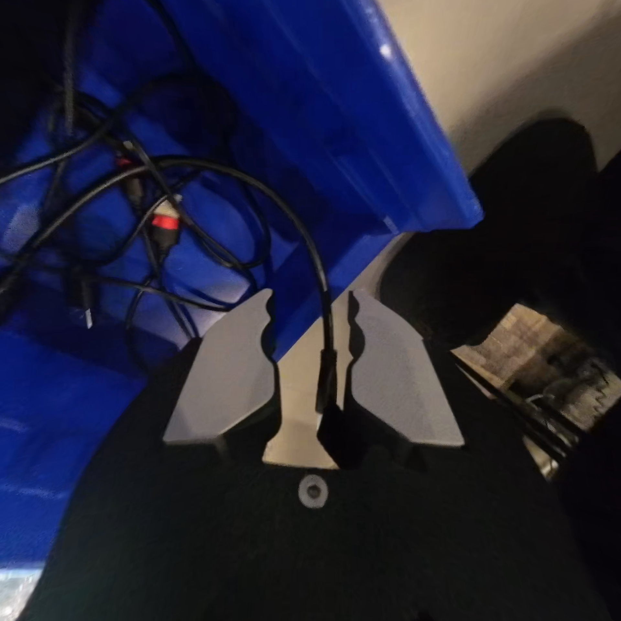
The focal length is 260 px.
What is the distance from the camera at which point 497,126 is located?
17.7 centimetres

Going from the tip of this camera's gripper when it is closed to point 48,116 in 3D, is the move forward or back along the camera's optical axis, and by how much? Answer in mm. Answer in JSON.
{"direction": "back", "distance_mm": 28}

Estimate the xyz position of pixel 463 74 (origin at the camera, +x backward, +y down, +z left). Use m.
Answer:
(-0.156, -0.142, -0.091)

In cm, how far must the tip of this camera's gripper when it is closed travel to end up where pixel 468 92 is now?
16.0

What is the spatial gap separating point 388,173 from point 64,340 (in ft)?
0.679

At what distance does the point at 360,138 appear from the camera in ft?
0.283

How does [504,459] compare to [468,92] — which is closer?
[504,459]

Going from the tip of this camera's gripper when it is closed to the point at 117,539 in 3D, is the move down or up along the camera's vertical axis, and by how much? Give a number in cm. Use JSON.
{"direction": "down", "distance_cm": 4.8}

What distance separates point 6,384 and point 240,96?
188mm

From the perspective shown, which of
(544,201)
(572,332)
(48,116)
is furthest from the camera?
(572,332)

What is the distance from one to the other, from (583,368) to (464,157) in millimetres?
2505

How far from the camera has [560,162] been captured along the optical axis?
186 mm

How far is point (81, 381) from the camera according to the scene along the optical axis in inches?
6.39

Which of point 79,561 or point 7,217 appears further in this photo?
point 7,217

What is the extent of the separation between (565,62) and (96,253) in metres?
0.314

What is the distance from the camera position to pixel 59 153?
11.0 cm

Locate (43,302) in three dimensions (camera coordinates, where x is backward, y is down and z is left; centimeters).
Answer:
(-15.2, -0.4, 15.5)

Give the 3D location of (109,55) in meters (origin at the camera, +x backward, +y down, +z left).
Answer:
(-0.114, -0.112, 0.088)

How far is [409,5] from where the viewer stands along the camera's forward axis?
5.31 inches

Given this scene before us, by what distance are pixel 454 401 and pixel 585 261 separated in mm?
287

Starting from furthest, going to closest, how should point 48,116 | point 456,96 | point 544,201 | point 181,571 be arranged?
point 544,201
point 456,96
point 48,116
point 181,571

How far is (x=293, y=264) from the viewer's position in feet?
0.550

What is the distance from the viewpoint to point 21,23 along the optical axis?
0.340ft

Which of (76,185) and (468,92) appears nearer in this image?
(76,185)

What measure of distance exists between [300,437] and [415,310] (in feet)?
0.577

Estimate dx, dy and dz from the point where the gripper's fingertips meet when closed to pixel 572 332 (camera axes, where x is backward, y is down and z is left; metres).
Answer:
(-0.178, 0.037, -0.323)

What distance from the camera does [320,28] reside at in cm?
6.2
